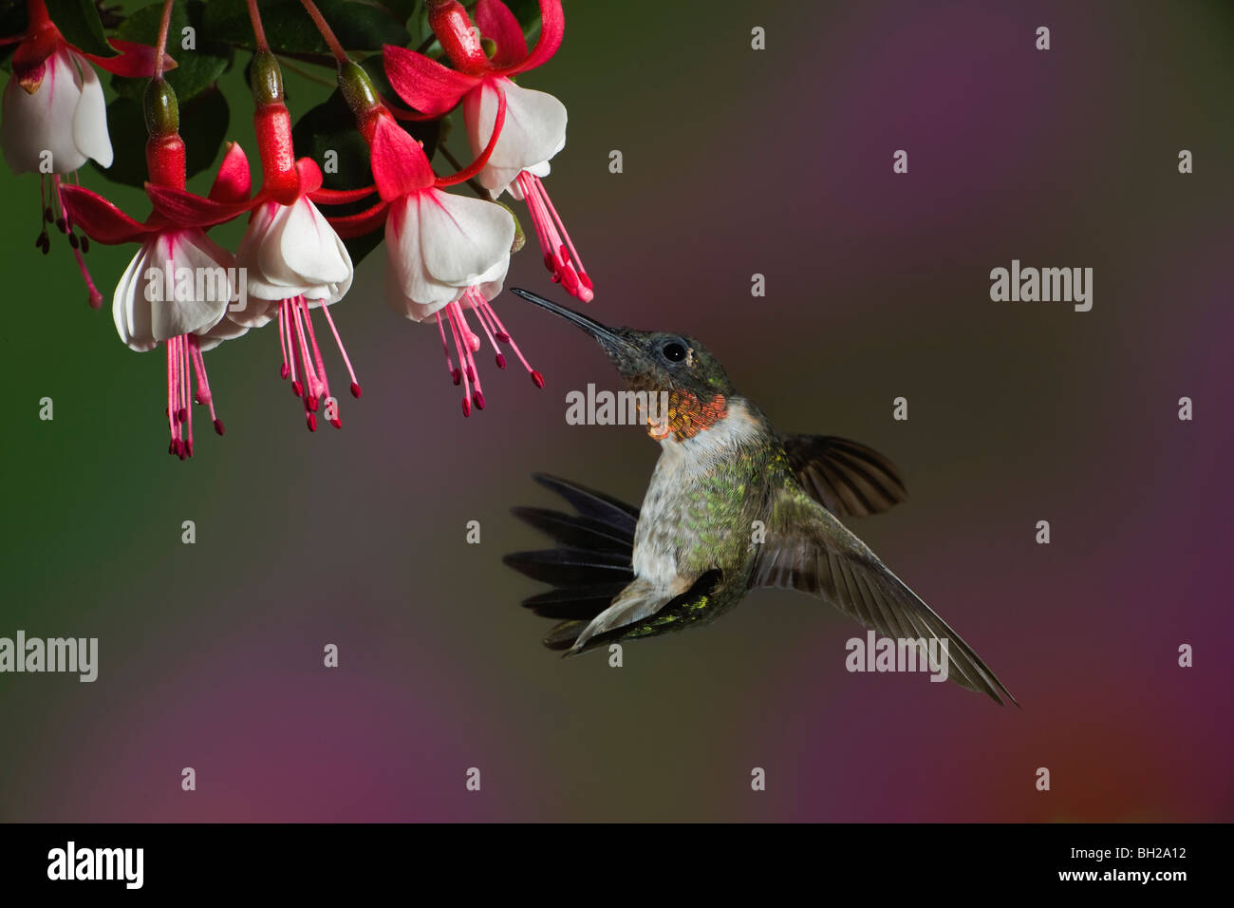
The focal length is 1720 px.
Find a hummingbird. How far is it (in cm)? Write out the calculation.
Position in the image: (722, 518)
Edge pixels: (537, 473), (1015, 699)
Apparent span = sqrt((1015 - 537)^2 + (699 - 473)^2) = 529 px
Actual span ≈ 8.3 cm
Distance from the camera = focal length * actual span / apparent span = 1720 * 8.3 / 529 = 27.0 cm
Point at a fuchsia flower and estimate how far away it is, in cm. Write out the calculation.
Position in the image: (284, 257)
Edge pixels: (262, 65), (336, 427)
Apparent span = sqrt((336 - 262)^2 + (427 - 65)^2) = 369 px
Actual span ≈ 4.1 cm
Distance from the camera = focal length * actual span / apparent span = 1720 * 4.1 / 369 = 19.1 cm
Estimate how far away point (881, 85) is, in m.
0.365
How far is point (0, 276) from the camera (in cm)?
34.5
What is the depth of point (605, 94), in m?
0.361
